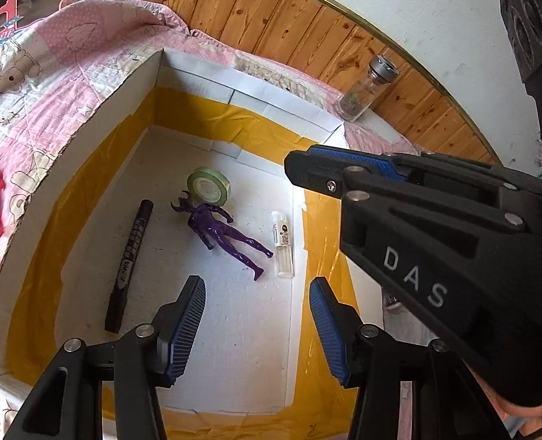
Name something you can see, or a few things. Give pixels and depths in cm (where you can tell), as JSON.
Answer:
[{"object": "long black marker", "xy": [128, 264], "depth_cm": 20.2}, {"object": "cardboard box", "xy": [142, 75], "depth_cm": 18.5}, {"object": "glass jar", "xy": [366, 90]}, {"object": "green tape roll", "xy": [209, 187], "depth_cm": 25.9}, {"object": "pink quilted blanket", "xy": [63, 72], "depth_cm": 26.7}, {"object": "small clear tube", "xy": [284, 244]}]

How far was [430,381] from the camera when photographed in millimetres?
54

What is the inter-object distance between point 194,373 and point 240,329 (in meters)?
0.063

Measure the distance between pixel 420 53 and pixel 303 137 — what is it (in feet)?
1.675

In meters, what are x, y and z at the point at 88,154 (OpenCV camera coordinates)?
(-0.130, -0.047, 0.144)

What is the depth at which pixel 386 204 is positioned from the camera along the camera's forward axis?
63 millimetres

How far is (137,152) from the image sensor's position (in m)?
0.267

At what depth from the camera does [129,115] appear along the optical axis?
19.9cm

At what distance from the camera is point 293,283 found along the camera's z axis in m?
0.279

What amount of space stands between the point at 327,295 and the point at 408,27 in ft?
2.202

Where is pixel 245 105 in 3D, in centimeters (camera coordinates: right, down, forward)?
(-2.7, -12.8, 26.3)

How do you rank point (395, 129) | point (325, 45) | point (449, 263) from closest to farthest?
point (449, 263) → point (325, 45) → point (395, 129)

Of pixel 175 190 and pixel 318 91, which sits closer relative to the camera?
pixel 175 190

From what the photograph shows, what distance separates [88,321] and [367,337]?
0.697ft

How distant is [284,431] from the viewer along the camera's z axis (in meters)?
0.125

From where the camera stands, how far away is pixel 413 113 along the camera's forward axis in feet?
2.001

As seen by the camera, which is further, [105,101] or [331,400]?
[331,400]

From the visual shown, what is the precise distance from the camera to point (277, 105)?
0.261 m
